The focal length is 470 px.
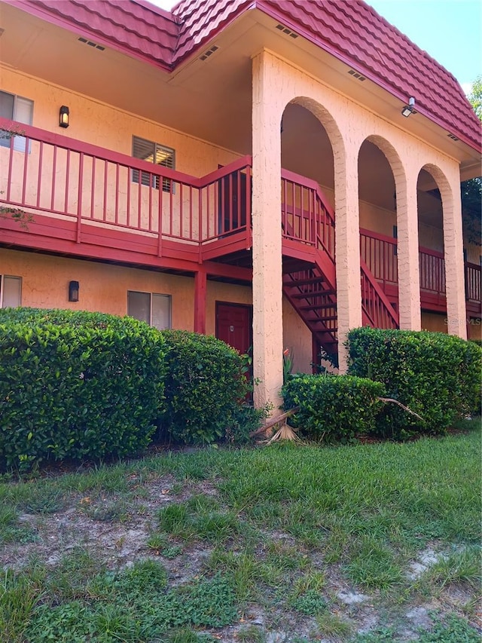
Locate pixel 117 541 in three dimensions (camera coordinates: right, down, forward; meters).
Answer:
(-0.80, 1.43, 3.06)

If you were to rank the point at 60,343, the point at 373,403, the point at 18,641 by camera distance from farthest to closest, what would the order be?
the point at 373,403, the point at 60,343, the point at 18,641

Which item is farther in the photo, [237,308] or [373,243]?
[373,243]

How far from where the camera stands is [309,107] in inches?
306

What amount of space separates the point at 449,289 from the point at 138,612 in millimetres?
10092

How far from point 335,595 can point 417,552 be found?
77cm

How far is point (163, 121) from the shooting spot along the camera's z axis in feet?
29.2

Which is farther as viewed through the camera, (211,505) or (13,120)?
(13,120)

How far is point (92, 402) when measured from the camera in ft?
14.3

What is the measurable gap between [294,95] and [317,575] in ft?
22.0

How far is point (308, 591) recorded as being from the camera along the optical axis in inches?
104

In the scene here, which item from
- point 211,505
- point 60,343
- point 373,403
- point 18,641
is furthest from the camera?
point 373,403

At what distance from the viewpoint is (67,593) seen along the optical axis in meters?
2.47

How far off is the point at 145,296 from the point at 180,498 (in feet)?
17.5

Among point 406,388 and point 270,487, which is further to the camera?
point 406,388

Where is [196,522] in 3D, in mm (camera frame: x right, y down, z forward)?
(-308, 1402, 3289)

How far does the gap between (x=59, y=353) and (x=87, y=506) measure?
4.52 feet

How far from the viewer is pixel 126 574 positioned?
8.84 feet

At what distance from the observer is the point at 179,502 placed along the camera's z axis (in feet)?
12.1

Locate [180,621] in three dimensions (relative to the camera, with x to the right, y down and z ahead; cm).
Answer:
(-31, 151, 237)

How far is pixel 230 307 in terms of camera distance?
9.92 meters

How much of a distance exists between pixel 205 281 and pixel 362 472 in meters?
4.60

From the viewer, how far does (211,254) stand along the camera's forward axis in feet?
25.3
